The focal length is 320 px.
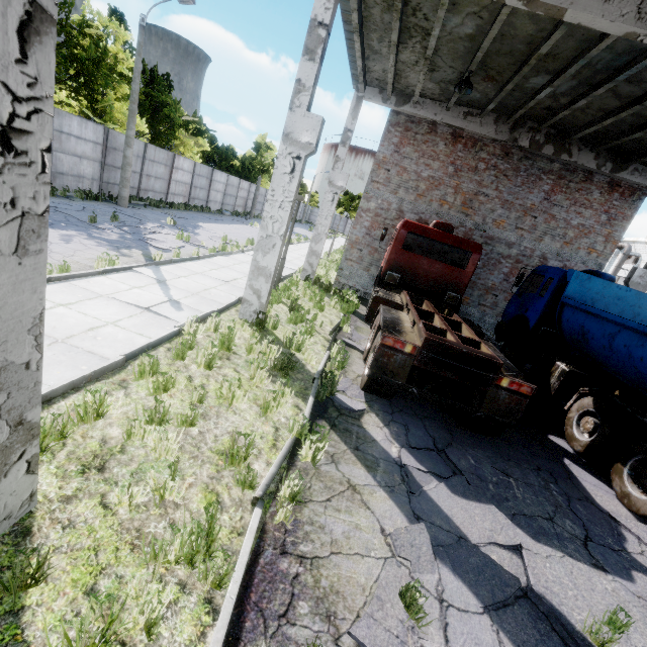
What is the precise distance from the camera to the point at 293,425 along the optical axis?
4477mm

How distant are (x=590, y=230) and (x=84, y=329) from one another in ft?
57.0

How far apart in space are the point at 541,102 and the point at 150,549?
48.5ft

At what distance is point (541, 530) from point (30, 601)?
18.3 ft

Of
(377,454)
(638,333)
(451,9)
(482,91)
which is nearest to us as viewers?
(377,454)

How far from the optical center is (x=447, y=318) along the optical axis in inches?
313

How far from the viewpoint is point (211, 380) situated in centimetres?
535

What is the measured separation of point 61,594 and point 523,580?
4.44m

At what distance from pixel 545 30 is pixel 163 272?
11.3m

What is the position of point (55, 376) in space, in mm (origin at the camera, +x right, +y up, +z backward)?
(-3594, -711, -4332)

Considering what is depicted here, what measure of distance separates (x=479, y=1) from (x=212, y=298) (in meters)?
9.22

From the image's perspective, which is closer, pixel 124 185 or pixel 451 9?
pixel 451 9

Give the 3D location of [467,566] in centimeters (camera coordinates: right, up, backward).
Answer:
(158, -267, -355)

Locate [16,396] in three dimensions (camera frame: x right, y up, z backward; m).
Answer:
(-2.16, -0.52, -2.28)

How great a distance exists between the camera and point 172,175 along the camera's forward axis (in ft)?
78.4

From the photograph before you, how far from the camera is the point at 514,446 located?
646 cm

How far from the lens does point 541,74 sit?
29.7ft

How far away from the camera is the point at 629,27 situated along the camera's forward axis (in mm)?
5672

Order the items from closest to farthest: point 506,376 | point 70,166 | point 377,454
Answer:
point 377,454 → point 506,376 → point 70,166

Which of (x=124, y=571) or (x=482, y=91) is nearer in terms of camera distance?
(x=124, y=571)

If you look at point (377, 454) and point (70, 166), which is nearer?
point (377, 454)

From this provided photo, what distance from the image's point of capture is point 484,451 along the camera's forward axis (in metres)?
5.94

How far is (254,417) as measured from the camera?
15.8 ft
